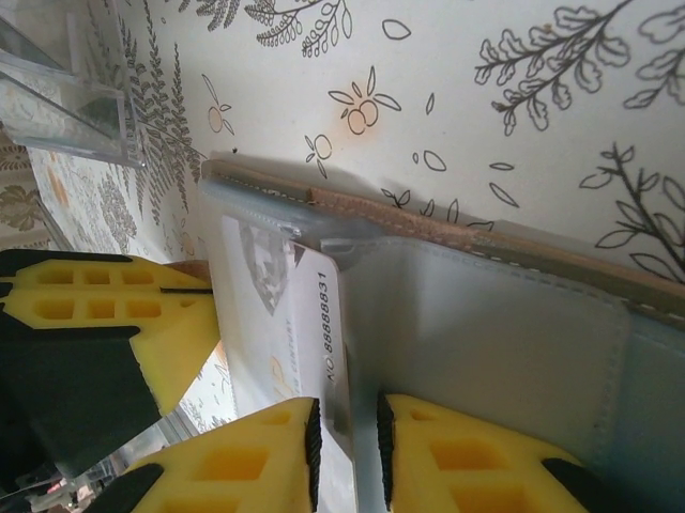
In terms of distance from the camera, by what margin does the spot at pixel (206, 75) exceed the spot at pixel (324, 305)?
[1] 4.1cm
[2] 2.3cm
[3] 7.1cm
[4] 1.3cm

1

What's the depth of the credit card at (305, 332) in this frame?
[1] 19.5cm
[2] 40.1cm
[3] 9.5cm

3

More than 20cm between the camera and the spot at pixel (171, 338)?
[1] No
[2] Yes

1

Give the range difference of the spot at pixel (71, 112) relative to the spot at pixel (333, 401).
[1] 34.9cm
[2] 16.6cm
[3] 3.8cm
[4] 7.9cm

4

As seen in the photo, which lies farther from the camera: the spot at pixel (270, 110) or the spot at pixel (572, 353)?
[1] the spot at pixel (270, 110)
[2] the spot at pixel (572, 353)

1

